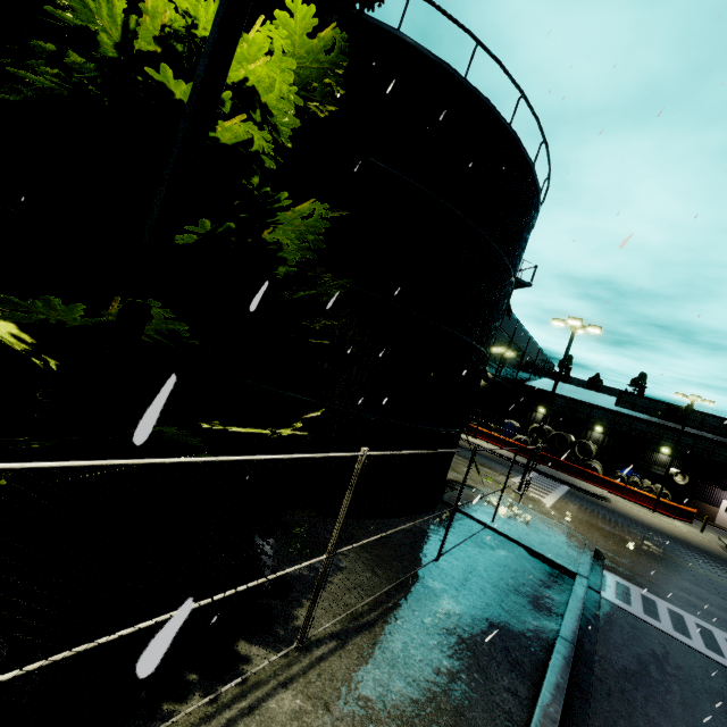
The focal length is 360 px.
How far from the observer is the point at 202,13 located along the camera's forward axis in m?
3.34

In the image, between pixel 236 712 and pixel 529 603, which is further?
pixel 529 603

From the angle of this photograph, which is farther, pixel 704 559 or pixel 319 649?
pixel 704 559

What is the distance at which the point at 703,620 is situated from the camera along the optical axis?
11.8 metres

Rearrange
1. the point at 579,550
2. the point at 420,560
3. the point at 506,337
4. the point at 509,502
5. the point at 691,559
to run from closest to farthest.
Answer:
1. the point at 420,560
2. the point at 579,550
3. the point at 509,502
4. the point at 691,559
5. the point at 506,337

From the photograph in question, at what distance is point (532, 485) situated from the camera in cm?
2458

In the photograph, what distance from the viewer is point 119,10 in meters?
3.16

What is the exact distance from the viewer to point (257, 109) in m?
4.18

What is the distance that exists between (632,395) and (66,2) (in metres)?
51.6

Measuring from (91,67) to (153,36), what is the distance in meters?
0.92

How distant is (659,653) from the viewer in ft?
29.2

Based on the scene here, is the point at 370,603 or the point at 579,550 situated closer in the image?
the point at 370,603

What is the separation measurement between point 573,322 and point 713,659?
46.8 ft

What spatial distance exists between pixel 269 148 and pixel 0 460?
15.5ft

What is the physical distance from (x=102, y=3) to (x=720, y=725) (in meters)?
14.2

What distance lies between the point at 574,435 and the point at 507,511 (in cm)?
3184

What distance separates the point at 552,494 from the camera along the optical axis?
939 inches

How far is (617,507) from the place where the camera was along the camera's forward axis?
2739cm

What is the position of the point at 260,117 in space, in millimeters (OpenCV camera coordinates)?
(-1201, -2873, 4246)

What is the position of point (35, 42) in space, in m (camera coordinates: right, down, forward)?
(-3.12, -3.05, 3.46)

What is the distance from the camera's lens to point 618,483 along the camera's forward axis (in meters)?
31.6

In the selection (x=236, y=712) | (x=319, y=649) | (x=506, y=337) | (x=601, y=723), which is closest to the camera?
(x=236, y=712)

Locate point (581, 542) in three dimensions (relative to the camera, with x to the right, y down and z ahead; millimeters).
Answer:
(8836, 7267, 14766)
